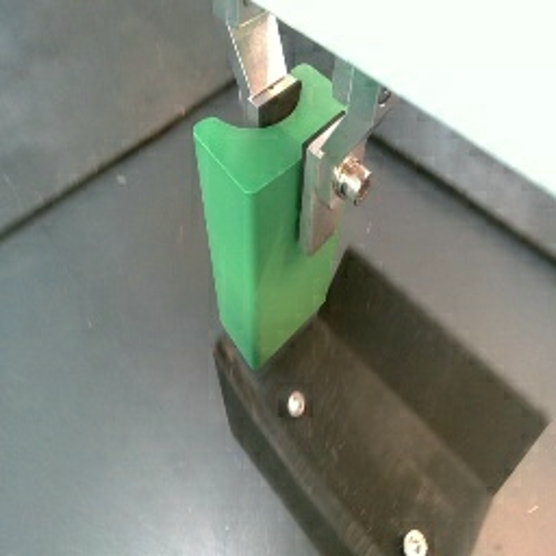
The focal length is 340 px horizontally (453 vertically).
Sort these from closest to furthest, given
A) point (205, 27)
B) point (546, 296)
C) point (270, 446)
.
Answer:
point (270, 446) → point (546, 296) → point (205, 27)

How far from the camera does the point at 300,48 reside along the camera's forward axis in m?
0.353

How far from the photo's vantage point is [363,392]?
19.9 cm

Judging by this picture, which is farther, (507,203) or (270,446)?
(507,203)

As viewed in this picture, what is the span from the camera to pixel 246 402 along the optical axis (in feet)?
0.452

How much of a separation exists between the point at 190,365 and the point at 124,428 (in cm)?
4.6

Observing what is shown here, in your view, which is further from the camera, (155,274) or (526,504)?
(155,274)

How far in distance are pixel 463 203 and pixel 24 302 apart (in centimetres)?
34.1

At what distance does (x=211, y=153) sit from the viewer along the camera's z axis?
0.129 meters

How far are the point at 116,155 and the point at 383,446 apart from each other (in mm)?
278

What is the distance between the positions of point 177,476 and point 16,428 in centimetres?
10.0

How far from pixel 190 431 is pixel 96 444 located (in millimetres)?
53

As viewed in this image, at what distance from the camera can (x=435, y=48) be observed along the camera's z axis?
0.205 feet

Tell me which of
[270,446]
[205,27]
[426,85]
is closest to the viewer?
[426,85]

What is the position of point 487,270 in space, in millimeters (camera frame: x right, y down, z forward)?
(159, -6, 249)

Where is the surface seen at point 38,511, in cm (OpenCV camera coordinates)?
(-12.3, 9.1, 17.7)

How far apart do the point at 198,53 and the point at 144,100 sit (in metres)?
0.069

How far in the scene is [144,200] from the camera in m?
0.284

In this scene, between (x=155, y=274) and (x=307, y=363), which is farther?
(x=155, y=274)

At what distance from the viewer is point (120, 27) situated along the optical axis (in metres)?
0.296

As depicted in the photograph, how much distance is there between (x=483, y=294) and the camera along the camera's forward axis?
0.239m

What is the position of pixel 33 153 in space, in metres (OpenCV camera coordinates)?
(-0.190, -0.076, 0.268)

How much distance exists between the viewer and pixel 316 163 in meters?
0.125
